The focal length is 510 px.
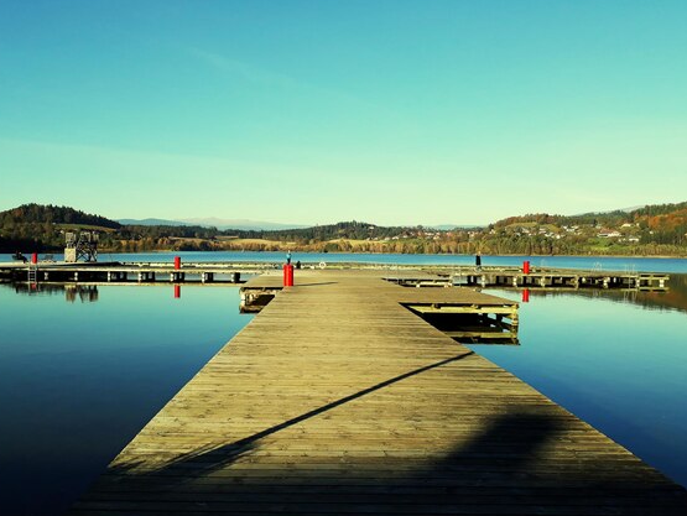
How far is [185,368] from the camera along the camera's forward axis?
15163 millimetres

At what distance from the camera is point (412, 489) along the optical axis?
392cm

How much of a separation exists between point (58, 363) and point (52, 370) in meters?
0.97

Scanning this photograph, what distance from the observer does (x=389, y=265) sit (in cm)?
4779

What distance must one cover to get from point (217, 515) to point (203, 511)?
12 cm

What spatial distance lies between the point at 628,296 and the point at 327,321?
31.3m

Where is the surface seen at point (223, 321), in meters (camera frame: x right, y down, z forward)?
(-5.71, 3.02, 24.05)

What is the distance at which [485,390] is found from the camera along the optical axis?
7114mm

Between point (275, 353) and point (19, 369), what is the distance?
9.70 m

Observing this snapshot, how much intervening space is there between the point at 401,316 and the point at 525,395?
7787 millimetres

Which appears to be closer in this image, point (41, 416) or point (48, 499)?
point (48, 499)

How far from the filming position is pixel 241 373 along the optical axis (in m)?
7.78

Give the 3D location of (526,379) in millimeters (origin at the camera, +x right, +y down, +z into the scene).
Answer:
(5270, 3508, 14778)

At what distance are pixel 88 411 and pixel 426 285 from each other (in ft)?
74.0

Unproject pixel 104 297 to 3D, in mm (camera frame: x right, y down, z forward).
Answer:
(-15402, 2577, 32432)

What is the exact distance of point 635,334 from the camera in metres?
22.2

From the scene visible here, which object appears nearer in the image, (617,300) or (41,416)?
(41,416)

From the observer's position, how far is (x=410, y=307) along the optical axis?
1785cm

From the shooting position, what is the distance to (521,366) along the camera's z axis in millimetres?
16322

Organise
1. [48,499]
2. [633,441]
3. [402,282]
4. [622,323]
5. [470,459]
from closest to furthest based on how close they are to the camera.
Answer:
[470,459]
[48,499]
[633,441]
[622,323]
[402,282]

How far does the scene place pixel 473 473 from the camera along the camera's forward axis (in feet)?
14.0

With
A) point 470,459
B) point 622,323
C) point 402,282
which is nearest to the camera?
point 470,459

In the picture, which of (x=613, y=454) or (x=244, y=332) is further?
(x=244, y=332)
